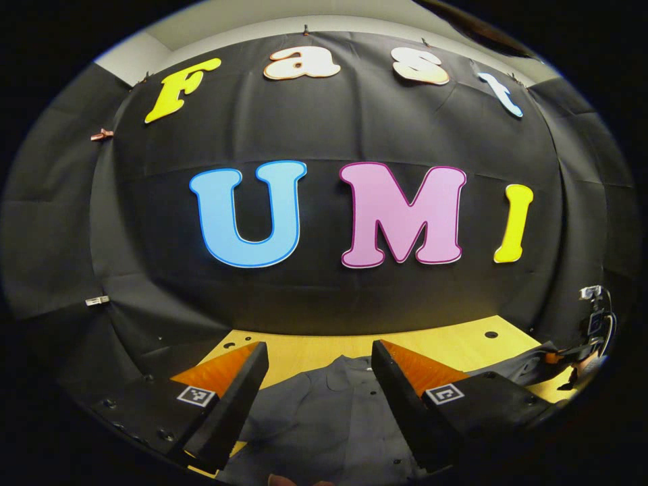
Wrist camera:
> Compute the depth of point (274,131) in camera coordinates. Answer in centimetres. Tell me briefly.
In camera coordinates, point (274,131) has a depth of 50.6 centimetres.
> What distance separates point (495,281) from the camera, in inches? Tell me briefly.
Point (495,281) is at a depth of 23.7 inches.
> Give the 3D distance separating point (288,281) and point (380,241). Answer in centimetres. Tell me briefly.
From point (288,281) to point (380,241) it is 29.0 centimetres.
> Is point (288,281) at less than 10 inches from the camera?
nope
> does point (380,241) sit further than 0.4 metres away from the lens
yep
